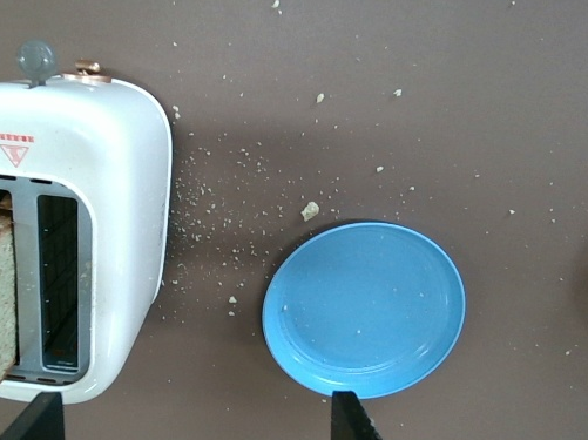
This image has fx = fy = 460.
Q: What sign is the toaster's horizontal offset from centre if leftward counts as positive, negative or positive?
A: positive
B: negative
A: A
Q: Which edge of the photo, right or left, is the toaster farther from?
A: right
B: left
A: A
